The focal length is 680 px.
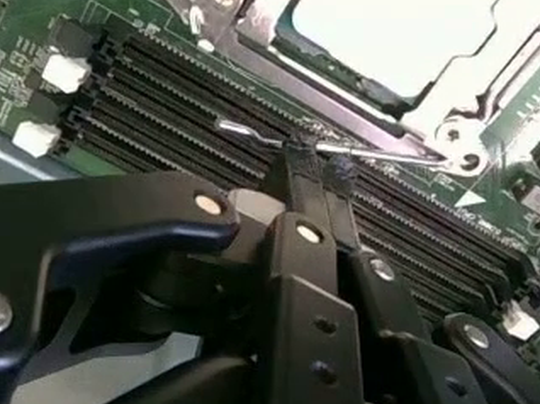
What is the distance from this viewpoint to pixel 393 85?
0.564 feet

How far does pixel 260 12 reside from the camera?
0.537ft

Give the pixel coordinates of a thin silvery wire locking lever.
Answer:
(391,150)

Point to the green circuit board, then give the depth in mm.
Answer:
[19,17], 172 mm

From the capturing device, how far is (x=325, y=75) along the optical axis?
0.18m

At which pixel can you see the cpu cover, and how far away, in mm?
(525, 58), 171 mm

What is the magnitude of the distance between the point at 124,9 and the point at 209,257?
8.9cm

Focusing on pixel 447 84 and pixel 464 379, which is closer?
pixel 464 379

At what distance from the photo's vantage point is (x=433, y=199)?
198 mm

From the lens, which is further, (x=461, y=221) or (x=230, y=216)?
(x=461, y=221)

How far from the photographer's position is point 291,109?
183 mm

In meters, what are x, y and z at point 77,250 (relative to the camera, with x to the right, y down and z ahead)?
(-0.025, 0.006, 0.088)

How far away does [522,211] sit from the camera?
199mm

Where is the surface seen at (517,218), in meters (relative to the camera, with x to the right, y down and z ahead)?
(0.073, 0.005, 0.200)

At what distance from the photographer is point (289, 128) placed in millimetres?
185

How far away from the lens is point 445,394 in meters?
0.09

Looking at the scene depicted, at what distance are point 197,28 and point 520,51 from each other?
8.0 cm

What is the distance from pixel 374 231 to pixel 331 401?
12.7 centimetres

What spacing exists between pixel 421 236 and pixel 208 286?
108mm

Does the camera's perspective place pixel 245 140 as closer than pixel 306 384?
No
